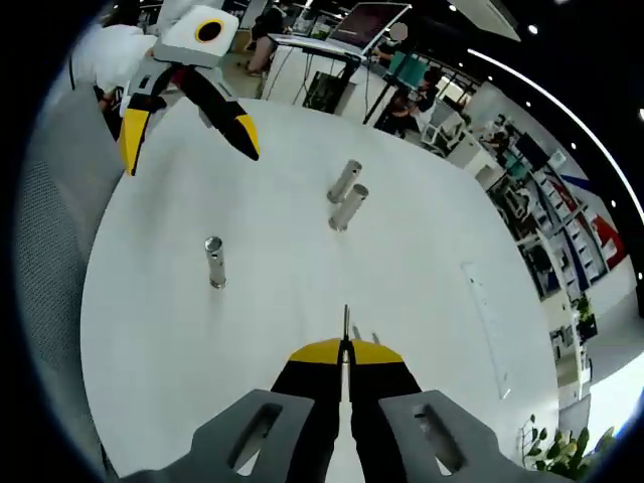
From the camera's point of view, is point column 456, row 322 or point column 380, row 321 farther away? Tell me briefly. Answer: Point column 456, row 322, it's more distant.
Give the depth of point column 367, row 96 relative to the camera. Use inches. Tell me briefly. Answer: Estimated at 63.5 in.
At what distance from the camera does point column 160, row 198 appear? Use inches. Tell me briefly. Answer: Roughly 7.4 in.
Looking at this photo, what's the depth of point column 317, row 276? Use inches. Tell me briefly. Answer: About 9.0 in.
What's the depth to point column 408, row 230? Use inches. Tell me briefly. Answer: Estimated at 13.4 in.
